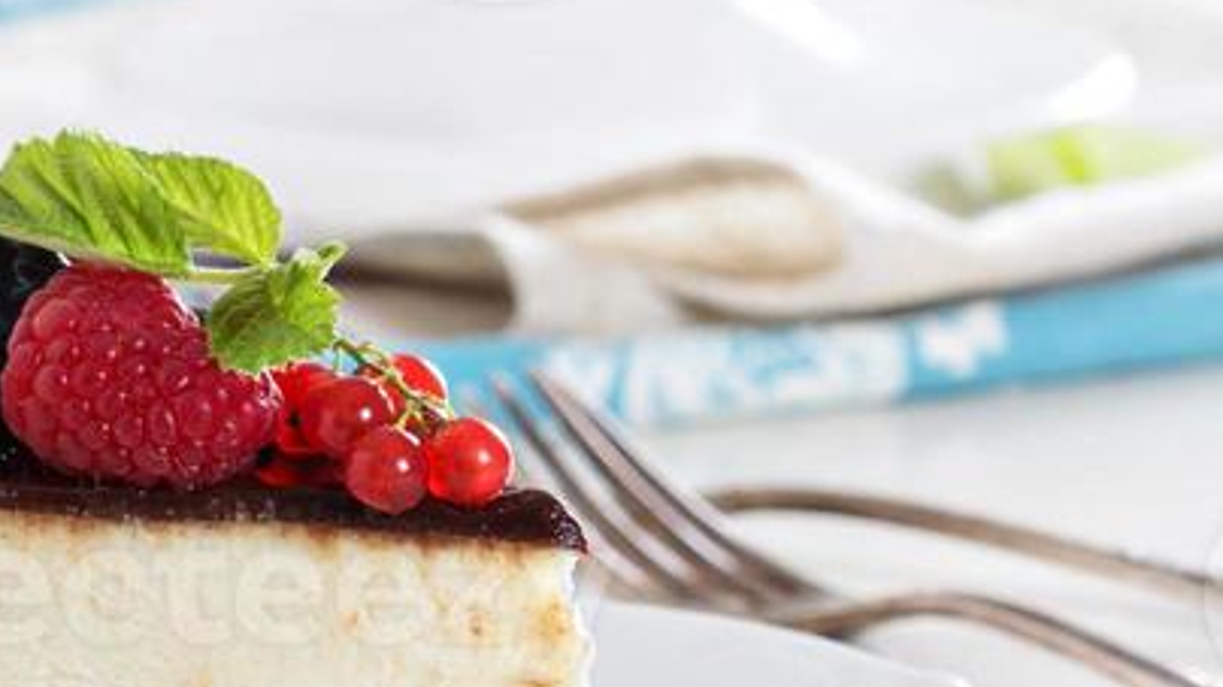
| the raspberry at x=128, y=385_width | 2.2cm |
| depth reading for the dessert garnish at x=149, y=337 | 79.7cm |
